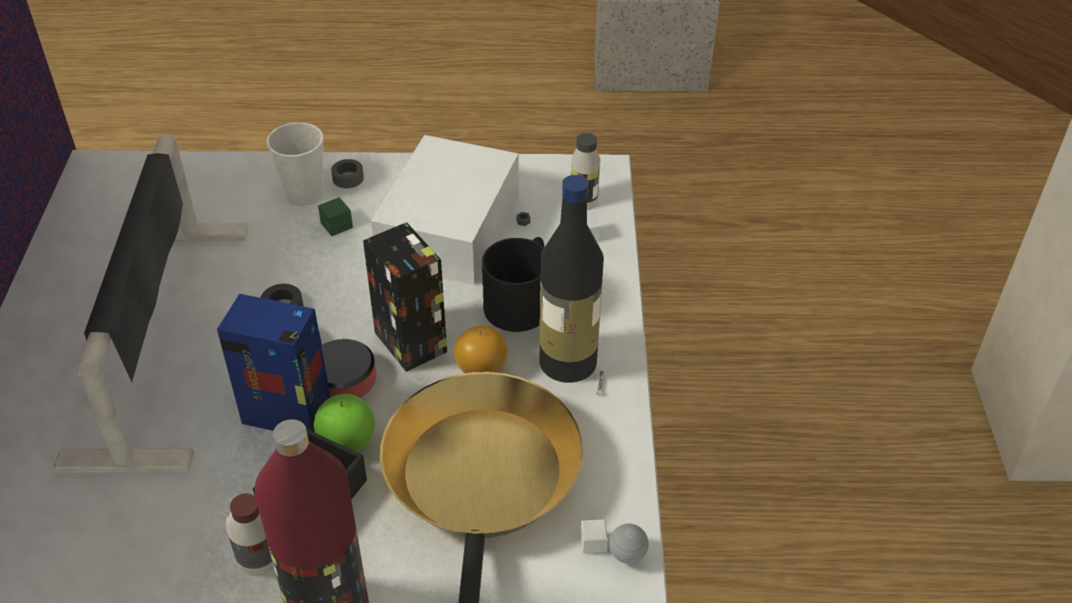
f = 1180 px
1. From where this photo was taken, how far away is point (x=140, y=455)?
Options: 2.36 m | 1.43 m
1.43 m
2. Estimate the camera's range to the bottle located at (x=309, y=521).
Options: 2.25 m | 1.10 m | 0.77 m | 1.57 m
1.10 m
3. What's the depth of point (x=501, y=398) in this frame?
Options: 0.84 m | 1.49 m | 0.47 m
1.49 m
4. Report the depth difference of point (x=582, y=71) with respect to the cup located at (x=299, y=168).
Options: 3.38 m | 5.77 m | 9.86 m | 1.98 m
1.98 m
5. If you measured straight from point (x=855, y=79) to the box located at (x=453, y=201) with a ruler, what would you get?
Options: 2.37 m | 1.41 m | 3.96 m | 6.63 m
2.37 m
